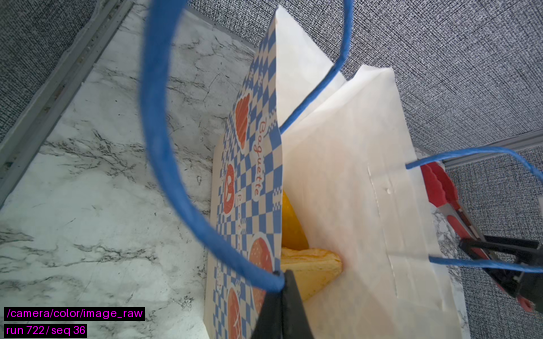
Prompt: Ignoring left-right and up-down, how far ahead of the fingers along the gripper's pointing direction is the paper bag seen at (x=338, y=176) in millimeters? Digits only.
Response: 138

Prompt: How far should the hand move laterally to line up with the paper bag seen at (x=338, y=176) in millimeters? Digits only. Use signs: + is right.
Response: 75

